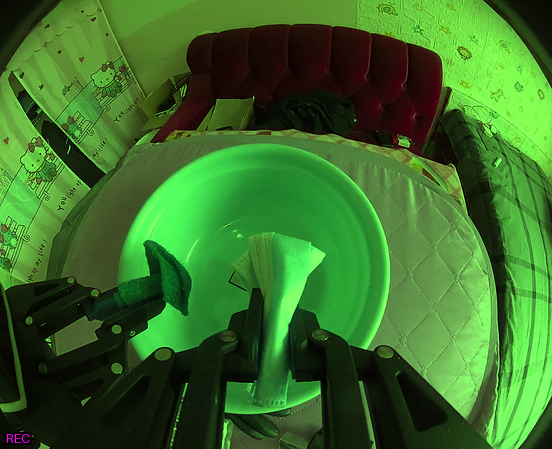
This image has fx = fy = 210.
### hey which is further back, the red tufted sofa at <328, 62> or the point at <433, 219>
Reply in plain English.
For the red tufted sofa at <328, 62> versus the point at <433, 219>, the deeper object is the red tufted sofa at <328, 62>.

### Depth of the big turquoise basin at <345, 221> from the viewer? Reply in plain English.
The depth of the big turquoise basin at <345, 221> is 20.3 centimetres.

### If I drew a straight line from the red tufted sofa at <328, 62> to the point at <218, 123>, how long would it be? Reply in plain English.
Measured point to point, the red tufted sofa at <328, 62> and the point at <218, 123> are 59.0 centimetres apart.

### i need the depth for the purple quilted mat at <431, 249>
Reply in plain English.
The purple quilted mat at <431, 249> has a depth from the camera of 24.0 centimetres.

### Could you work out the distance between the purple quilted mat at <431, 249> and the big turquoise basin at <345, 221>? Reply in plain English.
Between the purple quilted mat at <431, 249> and the big turquoise basin at <345, 221>, the distance is 16.0 centimetres.

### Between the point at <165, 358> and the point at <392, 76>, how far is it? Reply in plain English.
A straight line from the point at <392, 76> to the point at <165, 358> would be 108.1 centimetres long.

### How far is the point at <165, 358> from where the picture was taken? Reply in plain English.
The estimated depth of the point at <165, 358> from the camera is 6.4 centimetres.

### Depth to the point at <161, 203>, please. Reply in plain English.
The camera's distance to the point at <161, 203> comes out to 23.0 centimetres.

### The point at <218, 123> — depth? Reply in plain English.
The distance from the camera to the point at <218, 123> is 88.5 centimetres.

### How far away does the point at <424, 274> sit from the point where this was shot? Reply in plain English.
The estimated depth of the point at <424, 274> from the camera is 22.9 centimetres.

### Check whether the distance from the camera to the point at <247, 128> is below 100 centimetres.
Yes.

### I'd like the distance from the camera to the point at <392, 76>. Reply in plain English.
In this image, the depth of the point at <392, 76> is roughly 59.9 centimetres.

